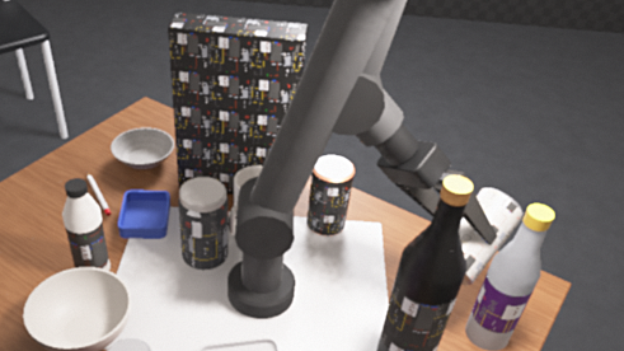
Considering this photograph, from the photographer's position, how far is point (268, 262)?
2.756 feet

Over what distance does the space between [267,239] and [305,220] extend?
272 mm

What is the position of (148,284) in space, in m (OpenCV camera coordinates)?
(-0.249, 0.165, 0.915)

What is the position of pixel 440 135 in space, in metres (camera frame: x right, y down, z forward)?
(0.548, -0.167, 2.788)

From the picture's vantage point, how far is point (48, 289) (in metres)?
0.835

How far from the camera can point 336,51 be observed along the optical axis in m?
0.659

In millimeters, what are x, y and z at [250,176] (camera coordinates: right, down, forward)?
(-101, 2, 1018)

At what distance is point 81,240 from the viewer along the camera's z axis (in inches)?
33.94

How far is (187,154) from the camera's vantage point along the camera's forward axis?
105.9 centimetres

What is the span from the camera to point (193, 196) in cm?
88.1

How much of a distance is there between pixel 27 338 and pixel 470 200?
0.619 meters

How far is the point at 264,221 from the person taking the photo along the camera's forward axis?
777 millimetres

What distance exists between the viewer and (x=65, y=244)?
96.7 centimetres

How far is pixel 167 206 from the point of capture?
40.40 inches
